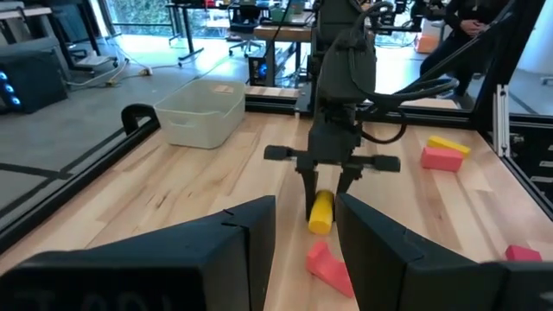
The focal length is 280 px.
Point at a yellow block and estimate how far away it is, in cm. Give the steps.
Position in the image: (321, 211)
Opposite edges: (319, 234), (321, 190)
Size in the image = √((321 − 319)² + (234 − 190)²) = 44 px
Real size ≈ 6.6 cm
Depth = focal length × real size / size in the image = 280 × 6.6 / 44 = 42.0 cm
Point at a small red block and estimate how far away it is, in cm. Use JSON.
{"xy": [517, 253], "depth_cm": 33.7}
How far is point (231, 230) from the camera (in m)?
0.06
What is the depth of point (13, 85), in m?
2.48
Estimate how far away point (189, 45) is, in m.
4.12
